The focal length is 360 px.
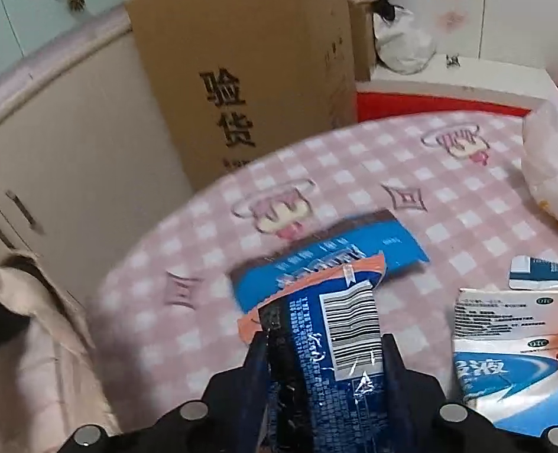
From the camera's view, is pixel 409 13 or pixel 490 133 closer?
pixel 490 133

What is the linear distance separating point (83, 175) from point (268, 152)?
449 millimetres

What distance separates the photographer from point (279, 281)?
0.534ft

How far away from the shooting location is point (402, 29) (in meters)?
0.963

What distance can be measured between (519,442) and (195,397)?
5.22 inches

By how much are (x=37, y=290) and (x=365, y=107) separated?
42.71 inches

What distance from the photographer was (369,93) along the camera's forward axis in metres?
1.032

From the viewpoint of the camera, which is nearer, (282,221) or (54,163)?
(282,221)

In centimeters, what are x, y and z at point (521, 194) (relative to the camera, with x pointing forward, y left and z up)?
(19.1, -15.0, 2.3)

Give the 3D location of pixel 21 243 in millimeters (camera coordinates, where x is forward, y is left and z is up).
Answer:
(605, 526, -22)

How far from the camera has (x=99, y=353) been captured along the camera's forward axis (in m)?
0.176

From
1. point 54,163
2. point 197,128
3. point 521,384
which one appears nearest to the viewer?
point 521,384

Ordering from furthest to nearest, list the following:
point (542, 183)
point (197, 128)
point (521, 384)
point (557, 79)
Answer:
1. point (557, 79)
2. point (197, 128)
3. point (542, 183)
4. point (521, 384)

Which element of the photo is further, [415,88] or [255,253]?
[415,88]

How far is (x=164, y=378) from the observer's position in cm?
15.9

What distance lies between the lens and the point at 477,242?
6.85 inches

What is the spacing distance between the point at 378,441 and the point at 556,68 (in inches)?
57.28

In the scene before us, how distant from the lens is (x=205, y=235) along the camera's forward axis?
0.222 meters

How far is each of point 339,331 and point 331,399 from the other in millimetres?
21

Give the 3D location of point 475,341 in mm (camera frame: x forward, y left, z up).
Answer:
(134, -84, -49)

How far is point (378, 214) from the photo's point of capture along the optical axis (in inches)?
7.55

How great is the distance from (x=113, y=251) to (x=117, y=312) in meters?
0.739

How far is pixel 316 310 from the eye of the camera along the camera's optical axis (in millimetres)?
109
